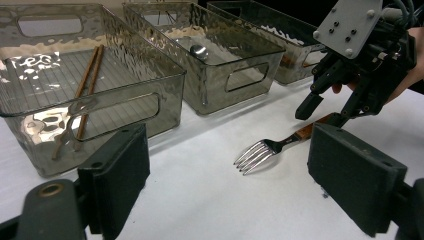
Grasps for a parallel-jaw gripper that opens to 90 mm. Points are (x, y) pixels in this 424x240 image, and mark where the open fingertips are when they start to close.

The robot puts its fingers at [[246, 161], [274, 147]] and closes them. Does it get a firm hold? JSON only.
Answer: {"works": false, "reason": "finger_hits_object"}

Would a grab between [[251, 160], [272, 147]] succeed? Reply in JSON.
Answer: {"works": false, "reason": "too_narrow"}

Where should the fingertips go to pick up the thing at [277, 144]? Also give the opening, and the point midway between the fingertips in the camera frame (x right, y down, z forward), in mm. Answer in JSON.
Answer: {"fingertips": [[249, 140], [273, 169]], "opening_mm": 48, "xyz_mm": [57, 40, 255]}

